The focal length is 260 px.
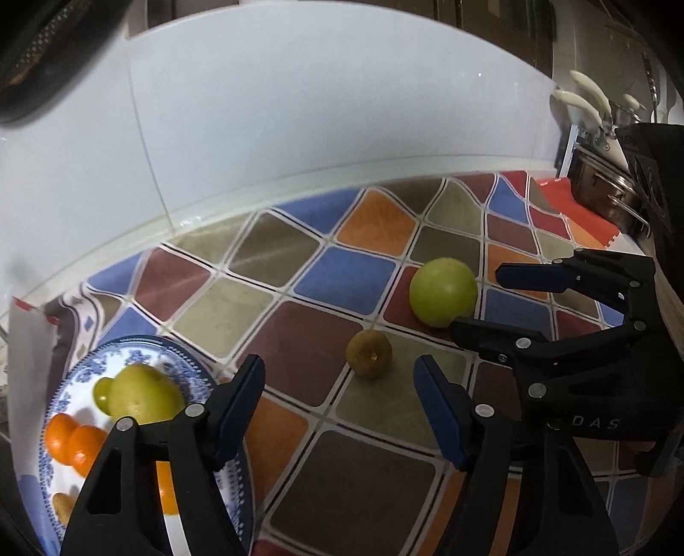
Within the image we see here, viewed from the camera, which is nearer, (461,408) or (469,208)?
(461,408)

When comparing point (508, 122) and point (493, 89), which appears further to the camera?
point (508, 122)

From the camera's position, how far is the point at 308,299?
0.21m

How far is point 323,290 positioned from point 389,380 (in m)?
0.09

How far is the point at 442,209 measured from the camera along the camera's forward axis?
28.5 centimetres

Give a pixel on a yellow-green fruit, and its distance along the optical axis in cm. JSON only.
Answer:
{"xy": [143, 400], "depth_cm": 10.0}

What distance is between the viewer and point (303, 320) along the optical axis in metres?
0.19

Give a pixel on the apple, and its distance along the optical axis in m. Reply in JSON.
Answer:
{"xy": [443, 292], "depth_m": 0.160}

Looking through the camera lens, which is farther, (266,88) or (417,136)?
(417,136)

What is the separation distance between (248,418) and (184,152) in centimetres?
22.1

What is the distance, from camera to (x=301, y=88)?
0.19 meters

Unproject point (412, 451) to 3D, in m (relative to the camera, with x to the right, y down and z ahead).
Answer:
(0.041, 0.088, 0.122)

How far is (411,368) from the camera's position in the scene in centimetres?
16.0

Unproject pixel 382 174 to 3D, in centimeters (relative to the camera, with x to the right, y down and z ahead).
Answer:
(4.8, -12.8, 26.9)

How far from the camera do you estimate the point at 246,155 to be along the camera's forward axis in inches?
8.30

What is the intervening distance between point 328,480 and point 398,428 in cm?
4.9

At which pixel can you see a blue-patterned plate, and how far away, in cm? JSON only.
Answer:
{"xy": [201, 377], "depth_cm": 14.3}

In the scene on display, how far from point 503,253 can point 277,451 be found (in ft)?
0.90

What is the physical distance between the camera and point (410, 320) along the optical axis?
0.614ft

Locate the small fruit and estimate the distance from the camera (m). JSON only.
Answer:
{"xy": [369, 354], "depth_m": 0.145}

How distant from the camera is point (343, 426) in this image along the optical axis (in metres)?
0.14
